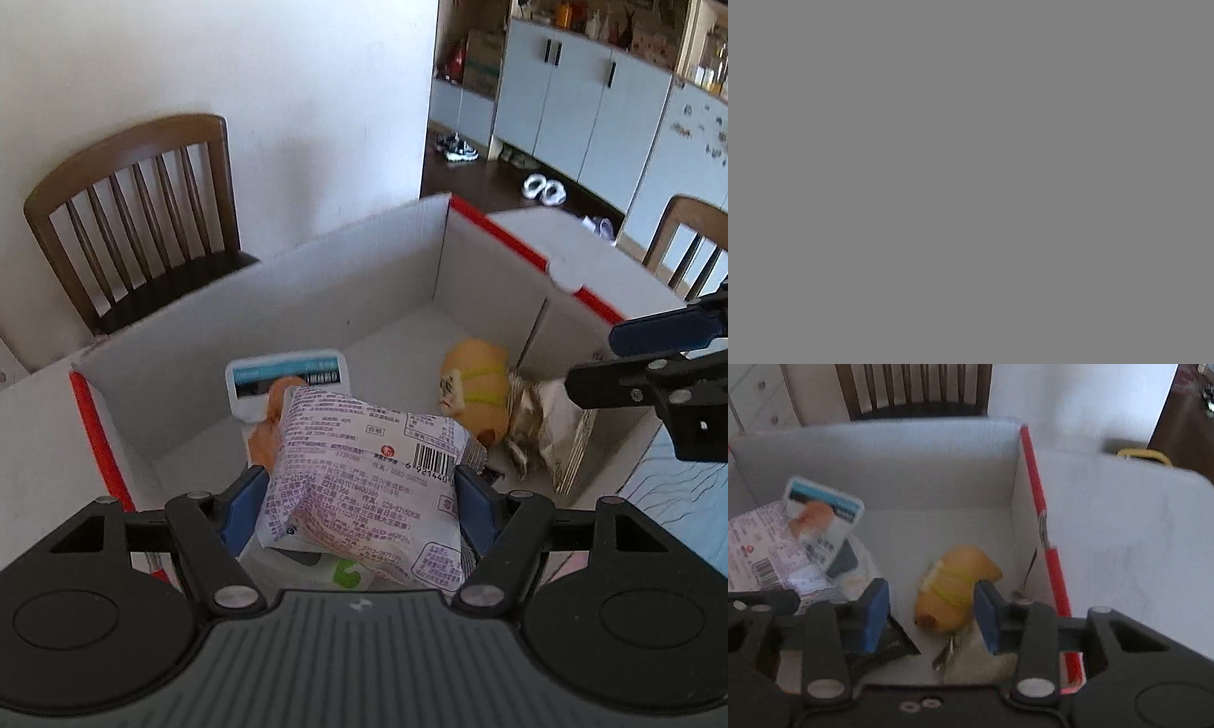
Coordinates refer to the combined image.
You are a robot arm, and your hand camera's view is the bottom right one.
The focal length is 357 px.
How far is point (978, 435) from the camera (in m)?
0.29
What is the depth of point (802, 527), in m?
0.28
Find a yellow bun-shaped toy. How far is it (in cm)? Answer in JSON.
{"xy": [954, 587], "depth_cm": 26.5}
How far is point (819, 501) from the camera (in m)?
0.29
